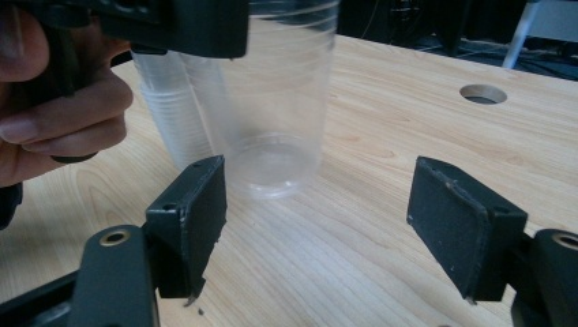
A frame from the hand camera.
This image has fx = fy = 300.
Prompt: Now determine: the spot at pixel <436, 61> or the spot at pixel <226, 23>, which is farther from the camera?
A) the spot at pixel <436, 61>
B) the spot at pixel <226, 23>
Response: A)

Prompt: Now determine: the spot at pixel <273, 278> or the spot at pixel <461, 146>, which is farther from the camera?
A) the spot at pixel <461, 146>
B) the spot at pixel <273, 278>
Response: A)

Prompt: Now determine: the spot at pixel <415, 117> or the spot at pixel <198, 17>, which is farther from the camera?
A) the spot at pixel <198, 17>
B) the spot at pixel <415, 117>
Response: B)

Prompt: From this vantage point, how far off is the spot at pixel <402, 66>?
A) 431 millimetres
B) 238 millimetres
C) 781 millimetres
Response: A)

Prompt: Based on this photo, what's the distance between the spot at pixel <226, 23> and the spot at pixel <461, 146>?
A) 185 millimetres
B) 284 millimetres
C) 78 millimetres
D) 120 millimetres
Response: B)

